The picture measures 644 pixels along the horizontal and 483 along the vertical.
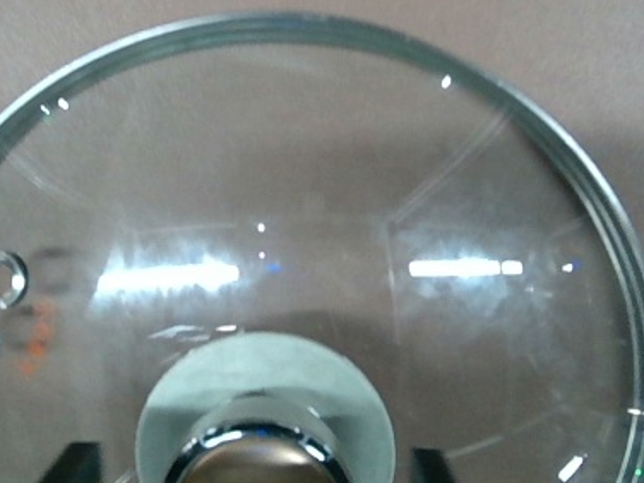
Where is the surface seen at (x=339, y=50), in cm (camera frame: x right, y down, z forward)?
(0.5, -5.6, 19.6)

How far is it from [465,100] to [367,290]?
0.07 meters

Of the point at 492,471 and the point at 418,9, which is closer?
the point at 418,9

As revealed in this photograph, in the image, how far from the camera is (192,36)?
0.19 metres

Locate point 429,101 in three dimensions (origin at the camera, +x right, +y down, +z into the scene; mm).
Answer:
(32, -42, 200)

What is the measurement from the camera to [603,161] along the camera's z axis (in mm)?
206

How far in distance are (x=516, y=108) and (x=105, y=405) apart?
15.8 centimetres

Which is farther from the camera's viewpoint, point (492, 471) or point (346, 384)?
point (492, 471)

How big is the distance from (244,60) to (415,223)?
0.233 ft

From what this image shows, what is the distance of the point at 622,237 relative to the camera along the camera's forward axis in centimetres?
20.7

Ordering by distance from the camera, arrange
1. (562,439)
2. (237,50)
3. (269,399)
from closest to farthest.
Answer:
(269,399), (237,50), (562,439)

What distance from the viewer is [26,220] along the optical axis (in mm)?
200

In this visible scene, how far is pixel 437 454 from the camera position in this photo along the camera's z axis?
152mm

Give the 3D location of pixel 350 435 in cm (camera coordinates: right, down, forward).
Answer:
(0.7, 4.9, 16.9)

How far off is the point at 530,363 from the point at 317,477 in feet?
0.31

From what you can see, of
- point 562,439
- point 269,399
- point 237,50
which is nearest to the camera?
point 269,399

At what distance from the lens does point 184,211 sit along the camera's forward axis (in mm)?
202

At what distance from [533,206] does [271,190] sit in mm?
80

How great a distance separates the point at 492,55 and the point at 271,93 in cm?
6.7

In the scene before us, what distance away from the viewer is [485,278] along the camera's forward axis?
20.9cm

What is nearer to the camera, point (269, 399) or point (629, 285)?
point (269, 399)

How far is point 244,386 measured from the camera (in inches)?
6.64

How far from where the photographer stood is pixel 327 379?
0.17 m
